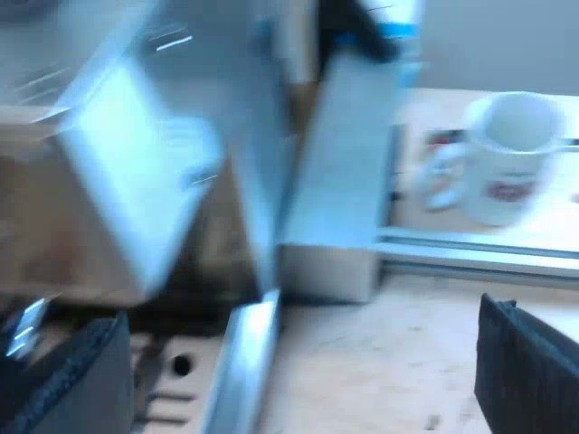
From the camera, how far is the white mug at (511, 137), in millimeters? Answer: Approximately 511 millimeters.
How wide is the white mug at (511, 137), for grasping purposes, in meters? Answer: The white mug at (511, 137): about 0.073 meters.
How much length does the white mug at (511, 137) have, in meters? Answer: It's about 0.116 meters long.
